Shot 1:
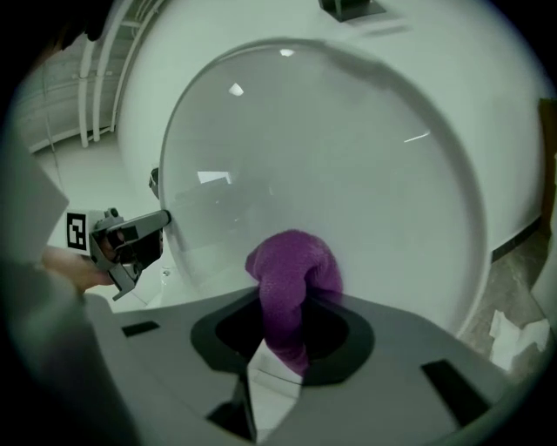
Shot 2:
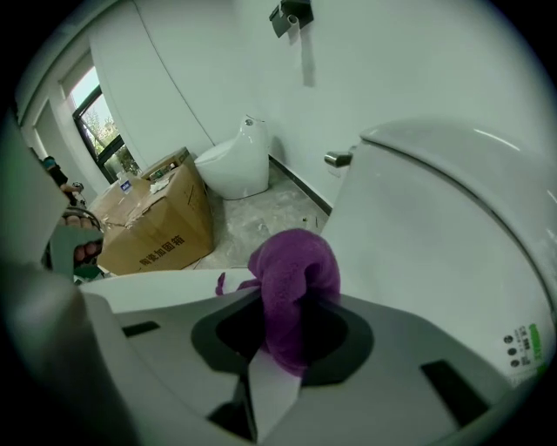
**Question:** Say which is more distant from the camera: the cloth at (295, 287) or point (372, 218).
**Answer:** point (372, 218)

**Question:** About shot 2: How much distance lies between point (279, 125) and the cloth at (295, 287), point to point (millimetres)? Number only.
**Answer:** 1159

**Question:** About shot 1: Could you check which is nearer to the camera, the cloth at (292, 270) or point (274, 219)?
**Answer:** cloth at (292, 270)

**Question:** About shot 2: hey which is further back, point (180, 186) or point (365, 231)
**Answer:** point (180, 186)

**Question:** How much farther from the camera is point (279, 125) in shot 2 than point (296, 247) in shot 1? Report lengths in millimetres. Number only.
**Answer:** 810

